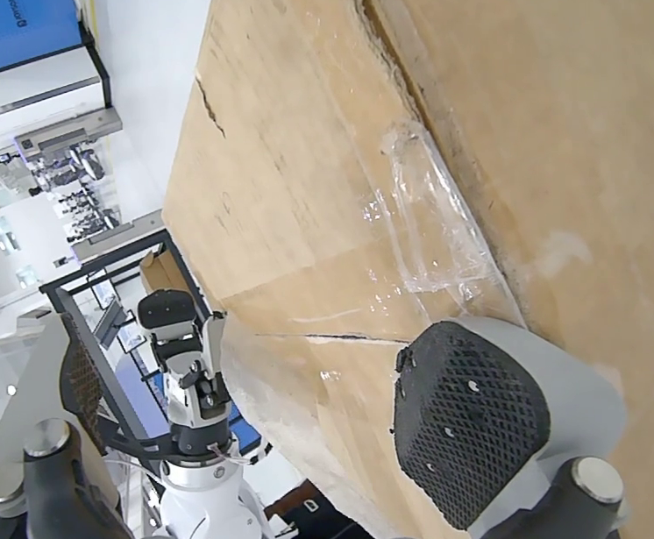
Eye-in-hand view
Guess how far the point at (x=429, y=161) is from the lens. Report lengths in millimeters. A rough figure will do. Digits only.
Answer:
84
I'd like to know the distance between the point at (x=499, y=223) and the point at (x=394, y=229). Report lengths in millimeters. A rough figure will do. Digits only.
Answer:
26
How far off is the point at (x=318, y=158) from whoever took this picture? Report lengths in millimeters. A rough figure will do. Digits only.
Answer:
114
